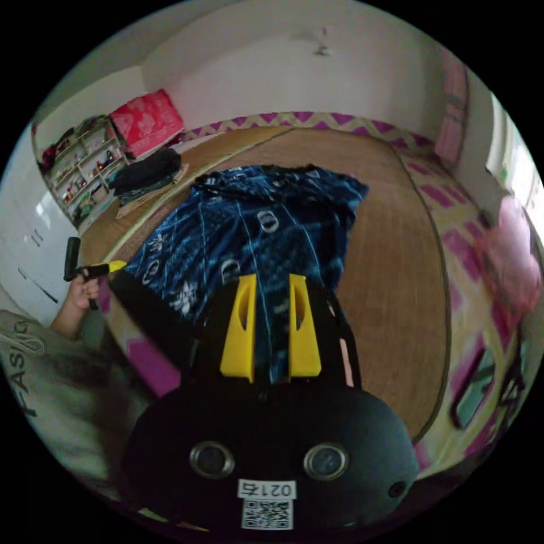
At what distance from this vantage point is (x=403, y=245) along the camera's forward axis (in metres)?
0.353

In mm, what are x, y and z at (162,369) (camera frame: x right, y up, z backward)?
(-235, -196, -260)

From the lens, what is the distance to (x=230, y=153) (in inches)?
34.93

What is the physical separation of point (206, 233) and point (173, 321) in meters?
0.267

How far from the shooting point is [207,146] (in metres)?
1.211

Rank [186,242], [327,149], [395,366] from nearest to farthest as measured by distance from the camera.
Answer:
[395,366]
[186,242]
[327,149]

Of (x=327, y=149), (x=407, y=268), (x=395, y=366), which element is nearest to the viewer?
(x=395, y=366)

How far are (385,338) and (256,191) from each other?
579mm

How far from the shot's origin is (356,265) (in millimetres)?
349

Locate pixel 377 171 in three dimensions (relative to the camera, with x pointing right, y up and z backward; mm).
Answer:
(517, 525, -598)

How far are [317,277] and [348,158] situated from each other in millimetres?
829

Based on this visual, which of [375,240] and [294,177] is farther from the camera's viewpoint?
[294,177]

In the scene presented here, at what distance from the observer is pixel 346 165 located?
0.631 metres

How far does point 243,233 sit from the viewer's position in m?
0.425

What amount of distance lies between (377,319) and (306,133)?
1.652 meters

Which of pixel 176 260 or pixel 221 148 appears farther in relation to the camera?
pixel 221 148

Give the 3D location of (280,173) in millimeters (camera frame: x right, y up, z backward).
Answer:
(28, 433, -596)

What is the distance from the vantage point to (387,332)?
0.259m

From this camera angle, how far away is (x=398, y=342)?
9.57 inches

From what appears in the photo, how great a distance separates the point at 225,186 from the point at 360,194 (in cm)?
50.4

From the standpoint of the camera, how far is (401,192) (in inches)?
19.11

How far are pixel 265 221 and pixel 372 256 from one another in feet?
0.990

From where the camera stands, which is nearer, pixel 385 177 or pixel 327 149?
pixel 385 177
